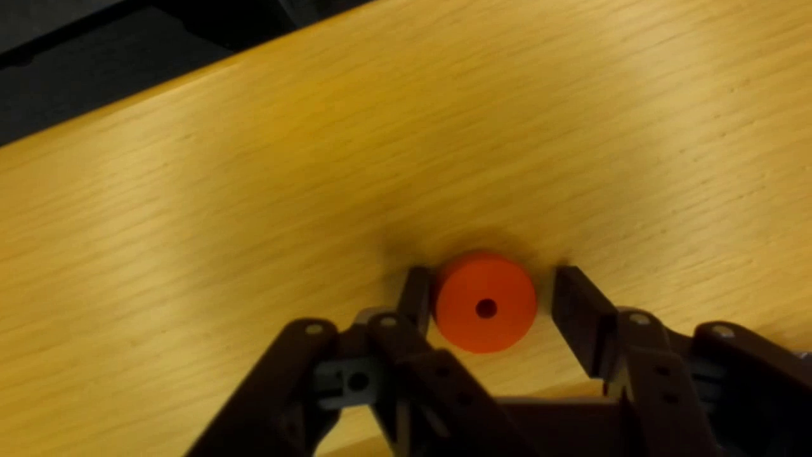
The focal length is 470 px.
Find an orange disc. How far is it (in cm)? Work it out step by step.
Location: (486, 305)
Opposite edges: (480, 352), (492, 253)
Apparent size = sqrt((492 - 480)^2 + (352 - 253)^2) = 100 px
Real size: about 3.6 cm
Distance from the camera = focal length * real size / apparent size = 470 * 3.6 / 100 = 16.9 cm
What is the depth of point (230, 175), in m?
0.15
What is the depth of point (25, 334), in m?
0.16
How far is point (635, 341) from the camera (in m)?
0.11
